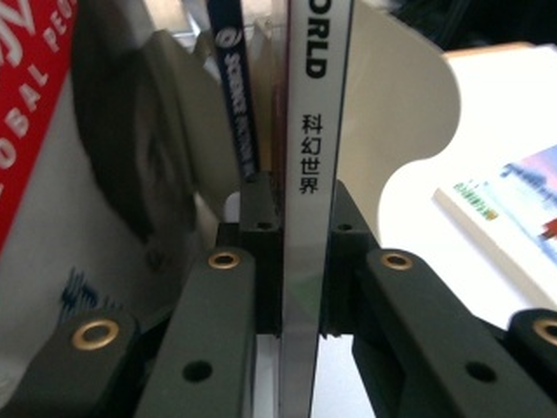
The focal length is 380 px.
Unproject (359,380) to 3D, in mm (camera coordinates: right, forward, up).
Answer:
(58, 273, -123)

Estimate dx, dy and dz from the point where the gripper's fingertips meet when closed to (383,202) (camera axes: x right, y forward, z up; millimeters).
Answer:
(99, 268, 8)

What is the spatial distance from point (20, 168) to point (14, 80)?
22 millimetres

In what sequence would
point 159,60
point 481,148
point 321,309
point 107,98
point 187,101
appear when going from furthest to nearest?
point 481,148, point 187,101, point 159,60, point 107,98, point 321,309

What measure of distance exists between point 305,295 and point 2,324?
0.210ft

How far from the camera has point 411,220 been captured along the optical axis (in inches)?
14.59

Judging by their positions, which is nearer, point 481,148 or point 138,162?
point 138,162

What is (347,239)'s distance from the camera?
85 millimetres

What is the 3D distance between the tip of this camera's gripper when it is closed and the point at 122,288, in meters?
0.07

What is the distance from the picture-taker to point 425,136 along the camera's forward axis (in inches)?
10.17

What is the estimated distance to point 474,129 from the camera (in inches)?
18.58

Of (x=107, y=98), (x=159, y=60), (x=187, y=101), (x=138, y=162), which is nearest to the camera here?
(x=107, y=98)

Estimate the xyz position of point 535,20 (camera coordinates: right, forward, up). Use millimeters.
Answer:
(1095, 1643, 808)

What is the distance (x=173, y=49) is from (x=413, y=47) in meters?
0.15

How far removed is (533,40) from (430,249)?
180.4 centimetres

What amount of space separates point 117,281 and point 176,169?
10.9 cm

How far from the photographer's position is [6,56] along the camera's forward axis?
0.09 meters

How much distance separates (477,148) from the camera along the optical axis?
449 millimetres

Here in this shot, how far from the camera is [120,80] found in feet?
0.52

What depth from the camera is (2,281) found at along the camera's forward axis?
7.6cm

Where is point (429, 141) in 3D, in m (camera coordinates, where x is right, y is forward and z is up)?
(0.101, 0.258, 0.045)

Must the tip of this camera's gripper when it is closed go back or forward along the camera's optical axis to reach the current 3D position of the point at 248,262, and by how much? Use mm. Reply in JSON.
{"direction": "back", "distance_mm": 34}

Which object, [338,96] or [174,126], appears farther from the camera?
[174,126]

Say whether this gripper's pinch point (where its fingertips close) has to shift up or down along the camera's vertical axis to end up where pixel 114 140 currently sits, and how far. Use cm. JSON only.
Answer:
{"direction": "up", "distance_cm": 2.8}

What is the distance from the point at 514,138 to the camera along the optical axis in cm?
47.0

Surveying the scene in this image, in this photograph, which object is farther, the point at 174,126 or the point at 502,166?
the point at 502,166
